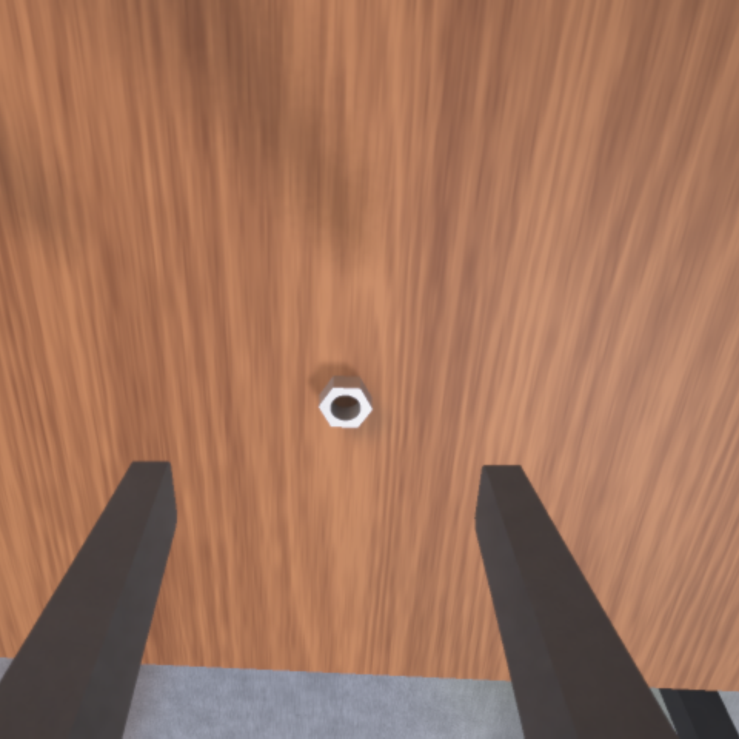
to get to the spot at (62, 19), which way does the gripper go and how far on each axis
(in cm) Shift 6 centimeters left, 8 centimeters up and 6 centimeters forward.
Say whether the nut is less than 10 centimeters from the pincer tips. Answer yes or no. yes
